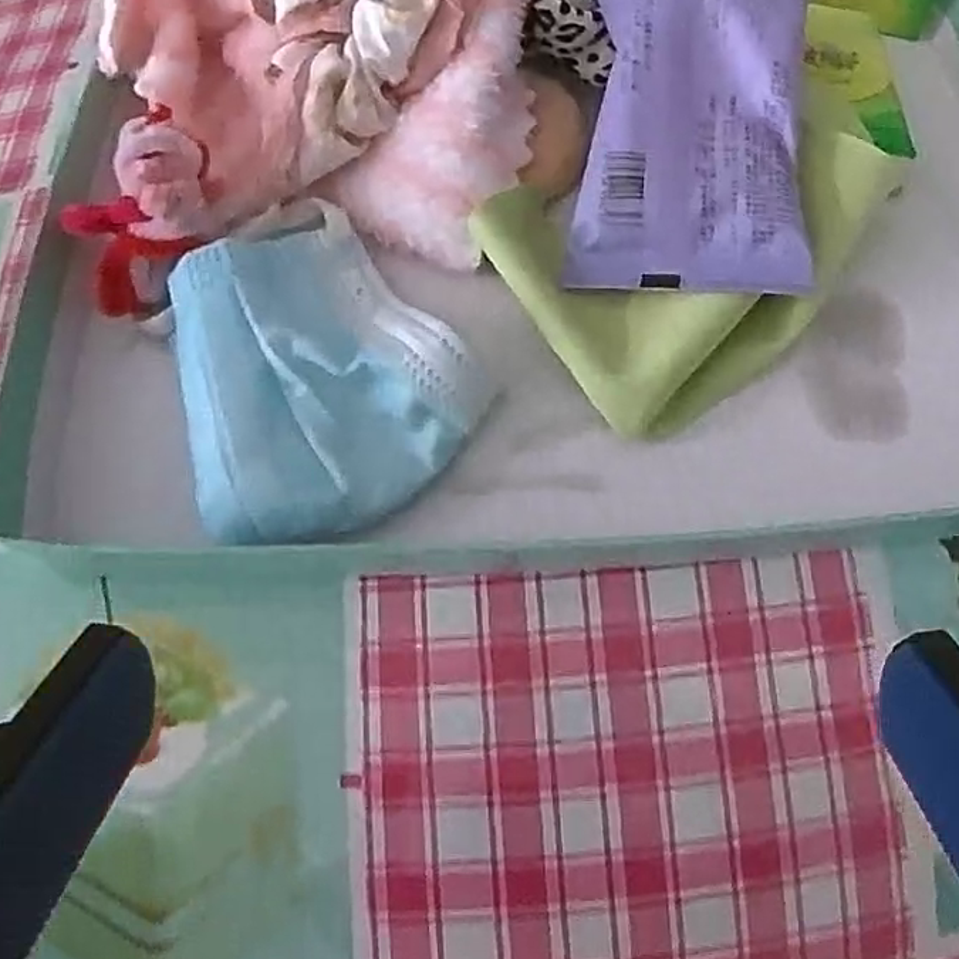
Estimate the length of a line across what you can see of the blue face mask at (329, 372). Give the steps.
Physical span ≈ 7.0 cm
Edges: (181, 395), (467, 351)
Apparent span = √((467 − 181)² + (395 − 351)²) = 289 px
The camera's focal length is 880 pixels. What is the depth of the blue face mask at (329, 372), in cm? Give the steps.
Depth = focal length × physical span ÷ apparent span = 880 × 7.0 ÷ 289 = 21.3 cm
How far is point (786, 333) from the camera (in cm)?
21.6
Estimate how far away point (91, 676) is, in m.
0.087
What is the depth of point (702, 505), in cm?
20.7
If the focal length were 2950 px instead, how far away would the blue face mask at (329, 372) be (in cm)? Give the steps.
Depth = focal length × physical span ÷ apparent span = 2950 × 7.0 ÷ 289 = 71.5 cm
